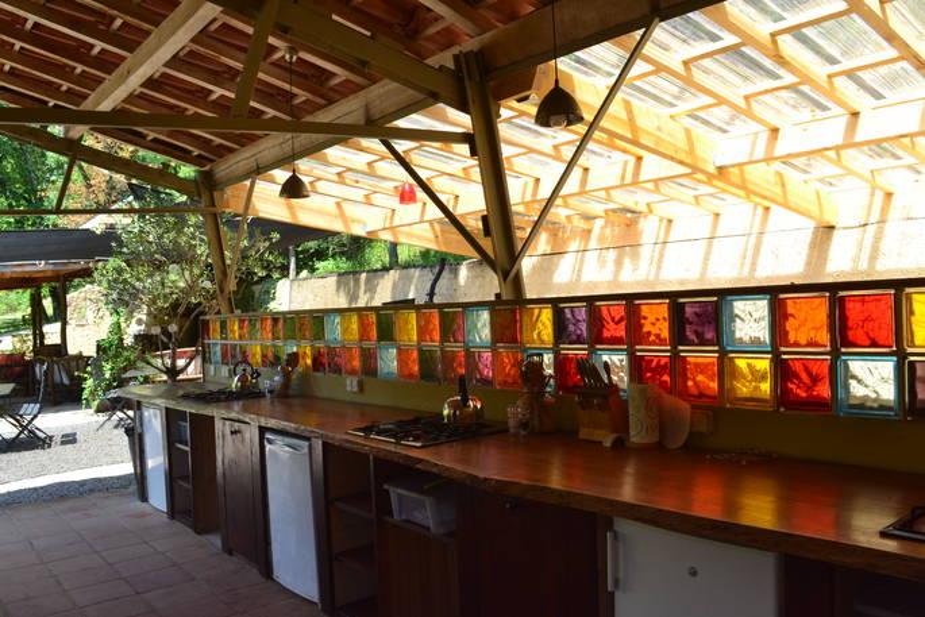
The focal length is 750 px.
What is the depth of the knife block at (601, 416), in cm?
292.0
